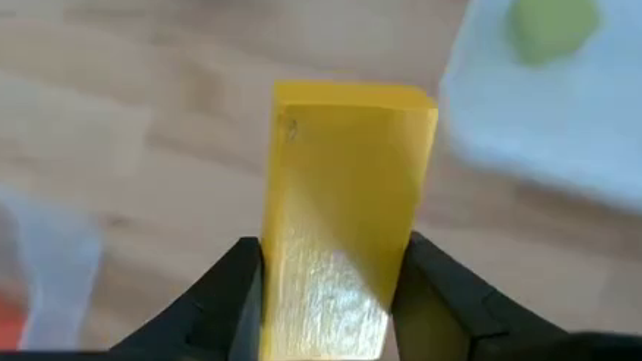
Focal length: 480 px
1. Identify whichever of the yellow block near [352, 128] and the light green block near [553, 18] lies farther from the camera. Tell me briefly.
The light green block, by depth.
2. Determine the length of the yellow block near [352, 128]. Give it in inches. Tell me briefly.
Best guess, 2.3 inches.
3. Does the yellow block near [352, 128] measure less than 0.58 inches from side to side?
nope
